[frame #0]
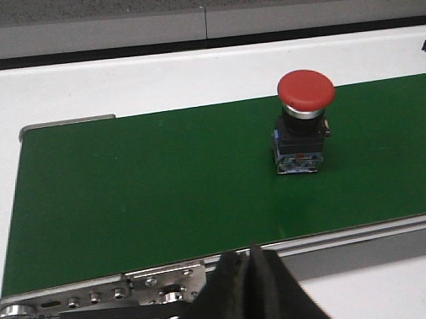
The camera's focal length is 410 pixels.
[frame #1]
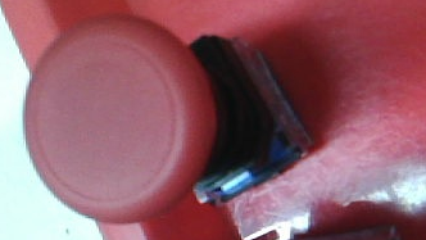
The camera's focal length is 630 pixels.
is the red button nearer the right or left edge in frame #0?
Right
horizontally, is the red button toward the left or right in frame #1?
Left
